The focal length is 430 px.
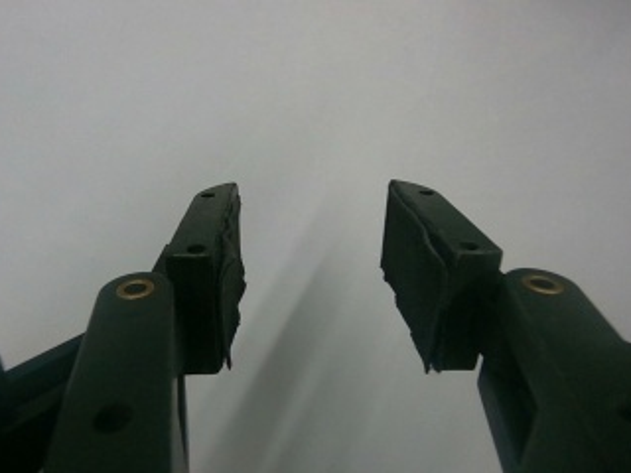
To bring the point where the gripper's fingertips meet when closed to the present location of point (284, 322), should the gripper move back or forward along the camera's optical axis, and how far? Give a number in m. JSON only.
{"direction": "forward", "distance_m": 0.033}

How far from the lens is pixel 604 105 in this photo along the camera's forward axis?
8.34 inches

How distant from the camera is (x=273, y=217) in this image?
15.7 cm

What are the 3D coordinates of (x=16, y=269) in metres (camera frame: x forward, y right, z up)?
(0.134, -0.099, -0.011)

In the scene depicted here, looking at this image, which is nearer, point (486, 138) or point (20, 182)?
point (20, 182)

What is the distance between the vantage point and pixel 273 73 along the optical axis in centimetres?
19.0

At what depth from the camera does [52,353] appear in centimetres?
6.7

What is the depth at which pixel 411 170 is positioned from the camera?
6.96 inches

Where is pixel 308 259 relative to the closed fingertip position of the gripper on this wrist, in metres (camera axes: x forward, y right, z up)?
(0.044, 0.000, -0.013)

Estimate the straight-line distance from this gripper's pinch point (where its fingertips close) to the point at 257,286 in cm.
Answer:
4.6

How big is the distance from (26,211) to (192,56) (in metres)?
0.10

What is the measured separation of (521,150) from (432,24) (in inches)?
3.27

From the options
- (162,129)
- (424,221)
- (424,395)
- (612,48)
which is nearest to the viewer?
(424,221)

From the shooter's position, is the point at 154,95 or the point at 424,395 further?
the point at 154,95

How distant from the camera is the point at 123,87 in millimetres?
174

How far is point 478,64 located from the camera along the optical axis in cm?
21.3

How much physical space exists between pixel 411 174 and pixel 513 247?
0.156ft

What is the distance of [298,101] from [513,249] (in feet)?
0.34

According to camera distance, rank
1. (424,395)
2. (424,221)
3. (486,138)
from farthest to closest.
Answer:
(486,138)
(424,395)
(424,221)

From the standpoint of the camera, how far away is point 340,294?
0.15m

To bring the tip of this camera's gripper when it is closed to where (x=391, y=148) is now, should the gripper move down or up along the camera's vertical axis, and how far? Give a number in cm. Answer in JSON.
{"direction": "up", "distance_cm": 3.2}

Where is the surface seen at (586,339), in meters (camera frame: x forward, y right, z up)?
(0.065, 0.039, -0.015)

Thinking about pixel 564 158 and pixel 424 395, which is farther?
pixel 564 158

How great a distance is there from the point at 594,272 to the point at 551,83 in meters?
0.10

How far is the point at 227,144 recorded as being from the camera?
0.555 ft

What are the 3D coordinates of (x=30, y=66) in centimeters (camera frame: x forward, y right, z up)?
(17.2, -12.1, 7.2)

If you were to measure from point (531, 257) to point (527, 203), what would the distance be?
0.02 m
